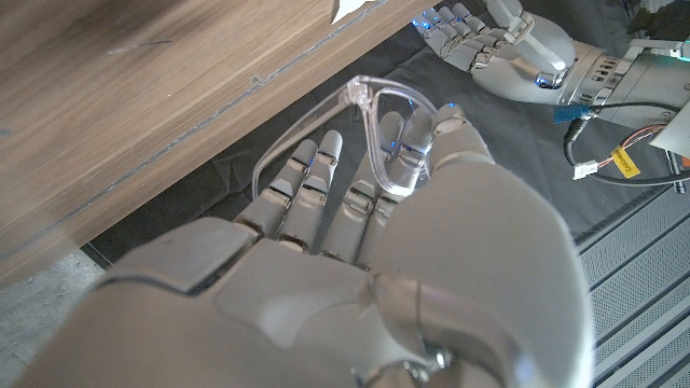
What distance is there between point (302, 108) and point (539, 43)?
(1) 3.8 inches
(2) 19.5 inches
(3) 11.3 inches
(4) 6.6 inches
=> 2
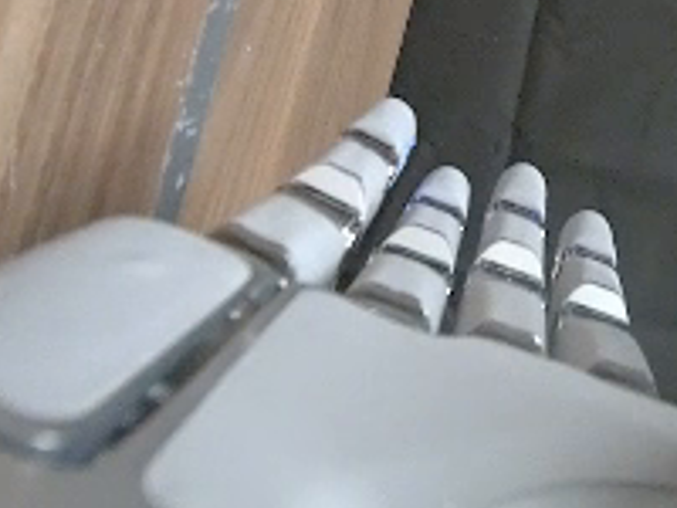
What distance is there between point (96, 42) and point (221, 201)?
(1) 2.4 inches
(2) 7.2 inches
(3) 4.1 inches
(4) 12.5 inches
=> 3
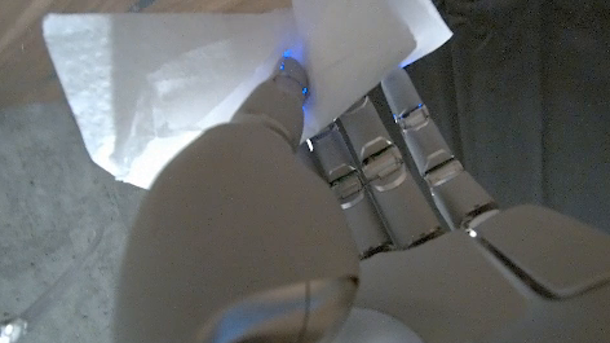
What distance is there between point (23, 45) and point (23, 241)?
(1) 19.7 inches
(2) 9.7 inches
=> 1
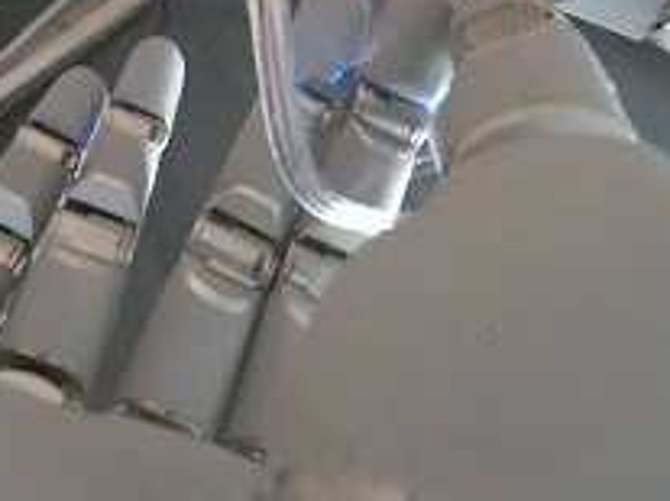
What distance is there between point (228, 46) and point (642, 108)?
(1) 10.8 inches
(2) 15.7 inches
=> 2
